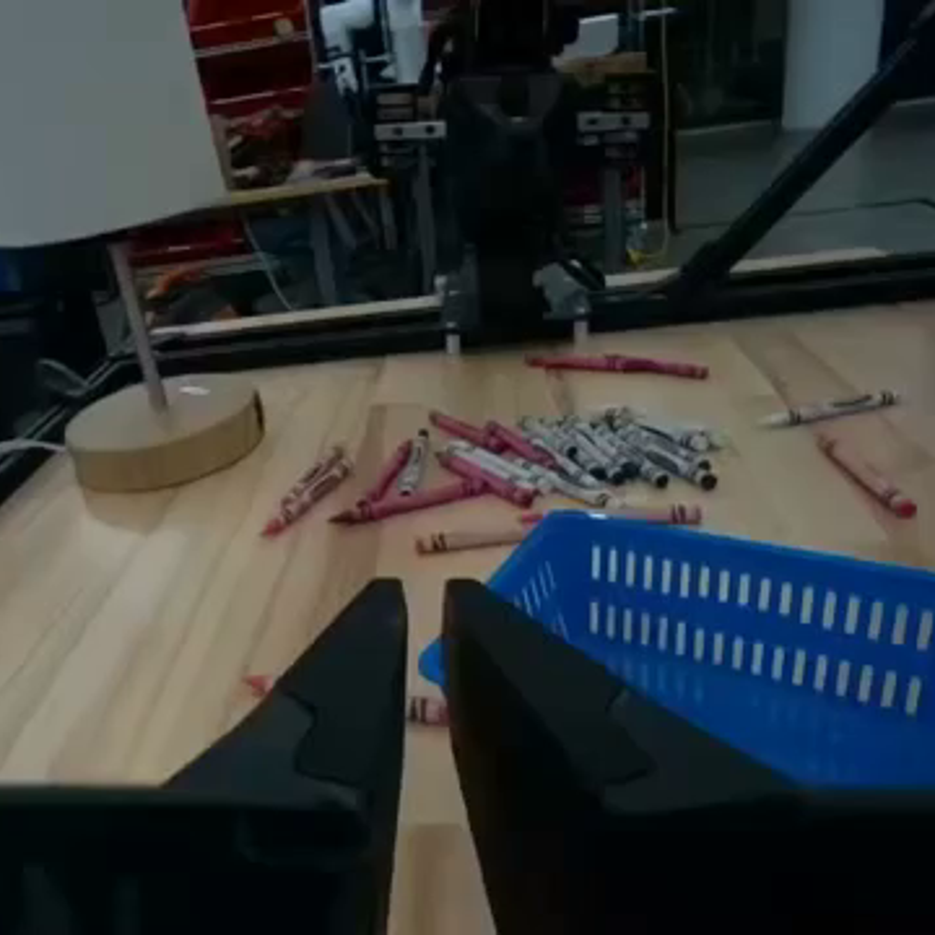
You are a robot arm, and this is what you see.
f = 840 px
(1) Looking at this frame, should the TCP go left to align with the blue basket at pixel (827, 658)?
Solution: no
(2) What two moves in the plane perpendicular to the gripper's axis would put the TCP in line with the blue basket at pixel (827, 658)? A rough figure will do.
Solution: 0.16 m right, 0.11 m down
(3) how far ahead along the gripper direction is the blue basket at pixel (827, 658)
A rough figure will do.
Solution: about 0.16 m
